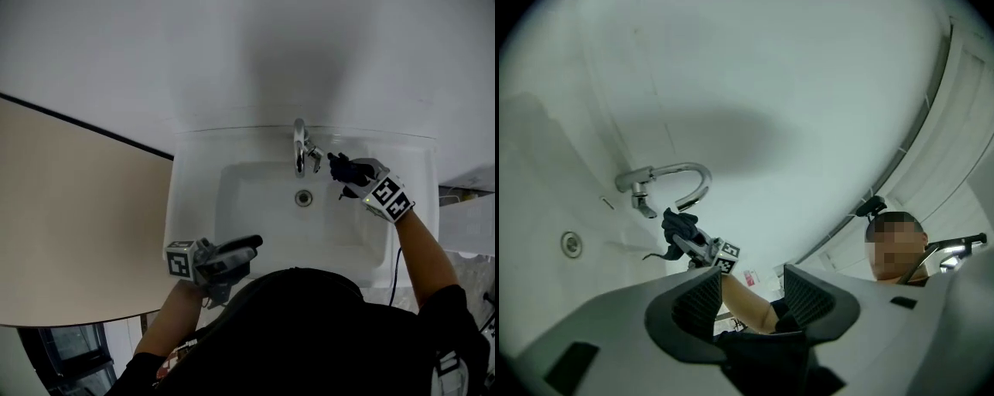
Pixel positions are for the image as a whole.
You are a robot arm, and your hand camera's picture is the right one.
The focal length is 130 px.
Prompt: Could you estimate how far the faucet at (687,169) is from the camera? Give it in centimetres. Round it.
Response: Estimated at 30 centimeters.

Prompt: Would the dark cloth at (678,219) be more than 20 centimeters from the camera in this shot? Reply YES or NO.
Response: YES

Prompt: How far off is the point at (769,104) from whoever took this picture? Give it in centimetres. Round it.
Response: Maybe 31 centimeters.

